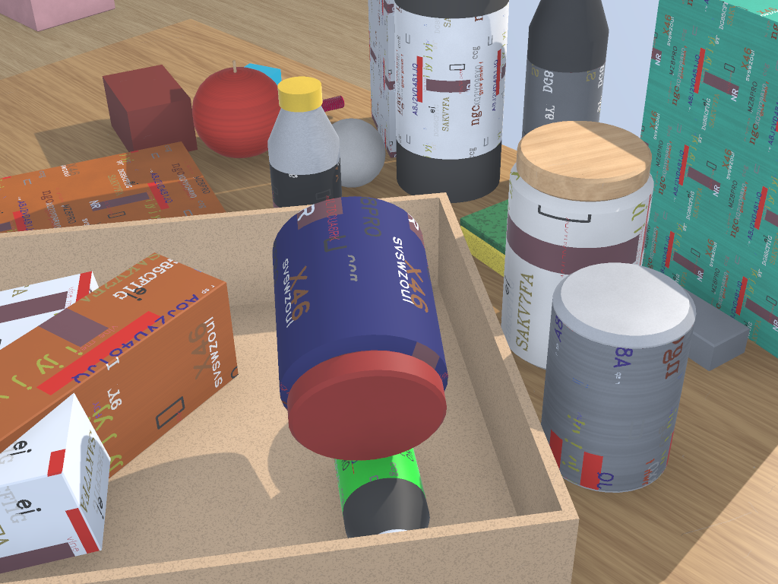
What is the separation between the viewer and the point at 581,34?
75.1cm

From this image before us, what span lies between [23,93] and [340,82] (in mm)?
318

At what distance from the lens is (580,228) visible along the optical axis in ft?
1.935

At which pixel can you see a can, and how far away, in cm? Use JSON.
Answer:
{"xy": [615, 374], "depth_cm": 52.0}

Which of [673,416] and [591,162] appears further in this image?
[591,162]

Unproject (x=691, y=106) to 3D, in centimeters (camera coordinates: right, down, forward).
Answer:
(19.6, -12.0, 66.3)

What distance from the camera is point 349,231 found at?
1.721 ft

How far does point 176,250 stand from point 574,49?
324 mm

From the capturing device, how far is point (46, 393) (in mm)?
533

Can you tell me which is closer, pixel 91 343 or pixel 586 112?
pixel 91 343

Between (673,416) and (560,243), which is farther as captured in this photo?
(560,243)

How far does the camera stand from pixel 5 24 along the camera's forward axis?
348.8 cm

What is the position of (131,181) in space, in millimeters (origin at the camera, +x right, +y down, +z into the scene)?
(-211, -91, 841)

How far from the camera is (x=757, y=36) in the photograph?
0.600 meters

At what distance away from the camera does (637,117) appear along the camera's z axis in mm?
1226

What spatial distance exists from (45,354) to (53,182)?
31.9 cm

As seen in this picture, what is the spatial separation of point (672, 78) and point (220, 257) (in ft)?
1.057

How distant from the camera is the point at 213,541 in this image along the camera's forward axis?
545 mm
